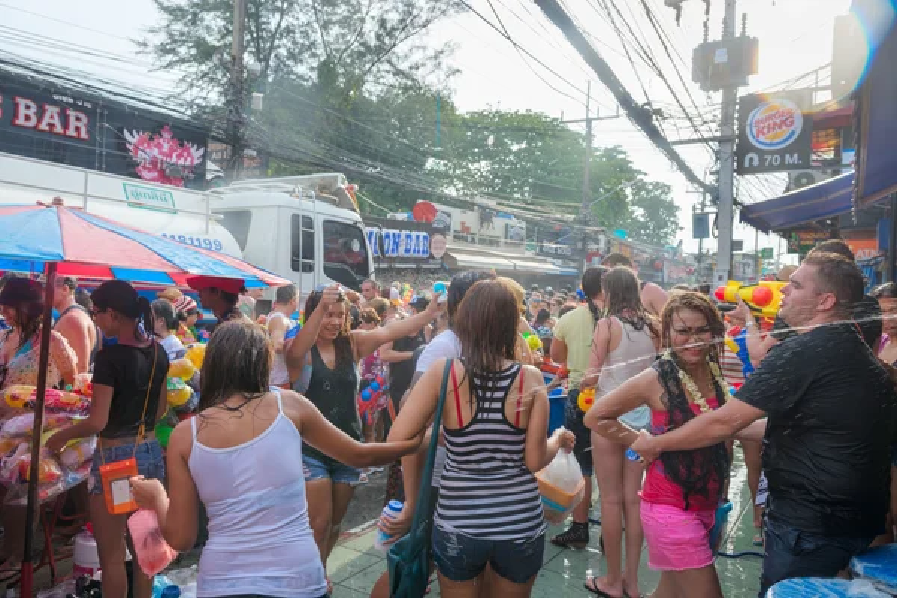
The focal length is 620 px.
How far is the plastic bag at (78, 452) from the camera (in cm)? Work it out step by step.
Edges: (59, 460), (97, 437)
Physical span ≈ 24.5 cm
Span in the image = √((97 − 59)² + (460 − 437)²) = 44 px
Depth = focal length × physical span / span in the image = 620 × 24.5 / 44 = 345.2 cm
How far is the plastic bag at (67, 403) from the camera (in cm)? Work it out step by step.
Edges: (44, 399), (89, 406)
Physical span ≈ 24.6 cm
Span in the image = √((89 − 44)² + (406 − 399)²) = 46 px
Depth = focal length × physical span / span in the image = 620 × 24.6 / 46 = 331.6 cm
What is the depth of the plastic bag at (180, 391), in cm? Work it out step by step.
Edges: (176, 377), (176, 407)
Physical span ≈ 18.5 cm
Span in the image = 407 − 377 = 30 px
Depth = focal length × physical span / span in the image = 620 × 18.5 / 30 = 382.3 cm
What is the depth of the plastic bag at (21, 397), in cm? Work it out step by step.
Edges: (2, 396), (35, 396)
Physical span ≈ 17.8 cm
Span in the image = 35 − 2 = 33 px
Depth = focal length × physical span / span in the image = 620 × 17.8 / 33 = 334.4 cm
